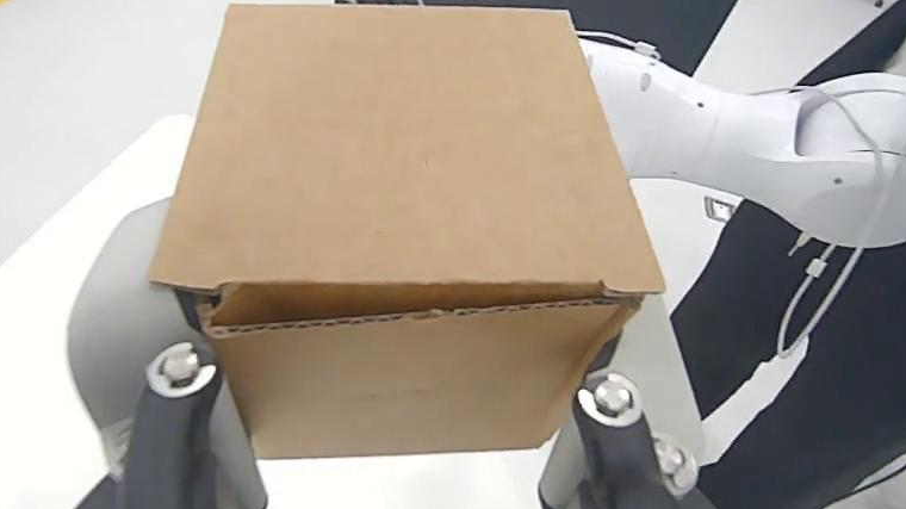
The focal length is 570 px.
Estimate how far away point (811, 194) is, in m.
0.42
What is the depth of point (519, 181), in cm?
10.0
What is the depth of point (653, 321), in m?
0.10
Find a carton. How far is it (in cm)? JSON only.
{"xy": [404, 240], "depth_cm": 9.1}
